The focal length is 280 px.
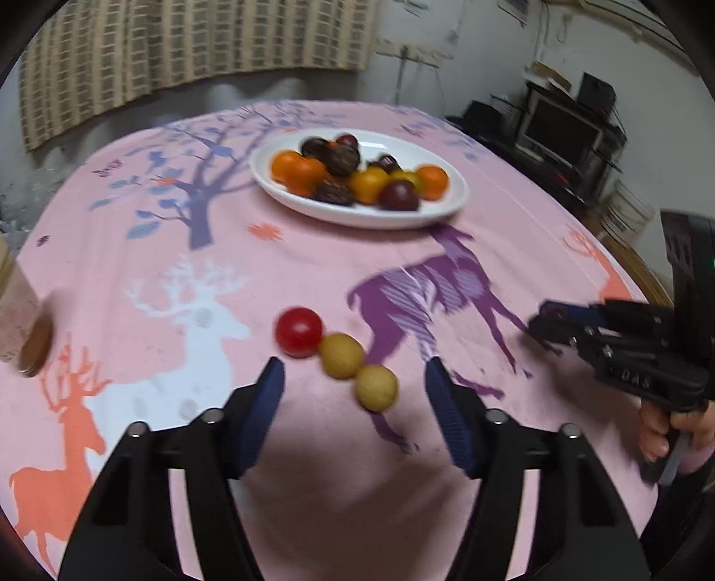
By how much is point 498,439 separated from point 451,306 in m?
0.16

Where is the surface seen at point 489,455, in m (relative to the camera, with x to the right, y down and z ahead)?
(0.037, 0.044, 0.059)

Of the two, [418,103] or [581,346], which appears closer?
[581,346]

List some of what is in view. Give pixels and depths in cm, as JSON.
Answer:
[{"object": "red cherry tomato", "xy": [298, 332], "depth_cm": 15.3}, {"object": "screen", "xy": [563, 130], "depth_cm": 91.5}, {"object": "pink deer-print tablecloth", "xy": [312, 277], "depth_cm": 20.8}]

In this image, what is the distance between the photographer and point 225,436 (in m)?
0.07

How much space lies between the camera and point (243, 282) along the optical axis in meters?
0.20

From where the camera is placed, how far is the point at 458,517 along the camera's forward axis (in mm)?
106

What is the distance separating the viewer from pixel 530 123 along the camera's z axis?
42.63 inches

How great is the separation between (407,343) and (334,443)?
0.273ft

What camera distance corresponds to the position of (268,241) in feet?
0.75

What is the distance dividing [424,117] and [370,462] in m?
0.75

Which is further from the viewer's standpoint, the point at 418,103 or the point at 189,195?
the point at 418,103

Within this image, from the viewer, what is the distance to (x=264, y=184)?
9.05 inches

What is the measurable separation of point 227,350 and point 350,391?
8.1cm

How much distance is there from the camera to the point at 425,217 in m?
0.23

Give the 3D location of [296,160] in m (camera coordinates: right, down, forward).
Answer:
(-0.056, -0.133, 0.247)

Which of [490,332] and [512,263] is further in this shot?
[512,263]

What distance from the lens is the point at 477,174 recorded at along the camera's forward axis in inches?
15.42
